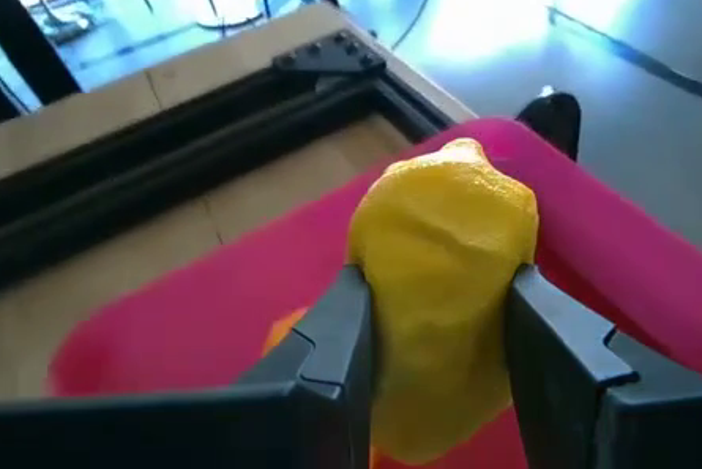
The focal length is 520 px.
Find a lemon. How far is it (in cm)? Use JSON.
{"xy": [444, 272], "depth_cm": 9.7}
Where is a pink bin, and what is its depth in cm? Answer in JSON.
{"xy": [630, 258], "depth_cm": 17.3}
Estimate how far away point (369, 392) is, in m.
0.09
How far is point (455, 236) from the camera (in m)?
0.10
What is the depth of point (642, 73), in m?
1.72
